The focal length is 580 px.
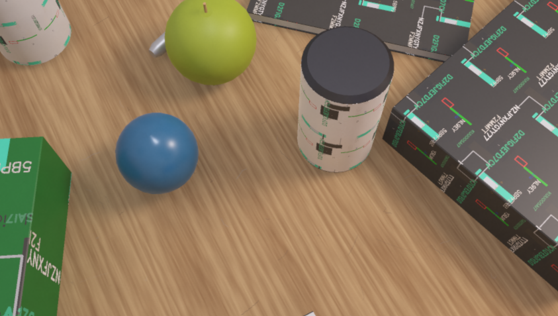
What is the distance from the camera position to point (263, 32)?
0.569m

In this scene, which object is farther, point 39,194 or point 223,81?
point 223,81

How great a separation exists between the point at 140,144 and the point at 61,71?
0.164 metres

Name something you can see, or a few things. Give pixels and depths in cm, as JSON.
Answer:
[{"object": "ball", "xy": [157, 153], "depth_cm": 44.2}, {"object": "can", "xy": [342, 97], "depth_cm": 39.5}]

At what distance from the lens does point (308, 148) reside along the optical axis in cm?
48.1

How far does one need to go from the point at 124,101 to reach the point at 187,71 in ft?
0.248

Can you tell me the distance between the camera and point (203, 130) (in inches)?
20.53

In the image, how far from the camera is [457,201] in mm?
486

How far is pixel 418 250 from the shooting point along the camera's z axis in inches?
18.59

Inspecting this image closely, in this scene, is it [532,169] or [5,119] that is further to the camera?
[5,119]

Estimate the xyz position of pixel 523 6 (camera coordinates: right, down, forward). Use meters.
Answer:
(0.216, -0.134, 0.511)

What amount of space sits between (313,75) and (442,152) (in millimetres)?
128

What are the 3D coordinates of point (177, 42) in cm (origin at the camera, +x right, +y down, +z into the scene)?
(-8.5, -9.8, 48.8)

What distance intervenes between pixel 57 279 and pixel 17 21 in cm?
22.1

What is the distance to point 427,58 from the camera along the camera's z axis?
554mm

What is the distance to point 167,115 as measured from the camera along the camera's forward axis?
0.465 m

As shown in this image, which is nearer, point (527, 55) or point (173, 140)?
point (173, 140)

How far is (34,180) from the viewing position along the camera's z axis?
426 mm
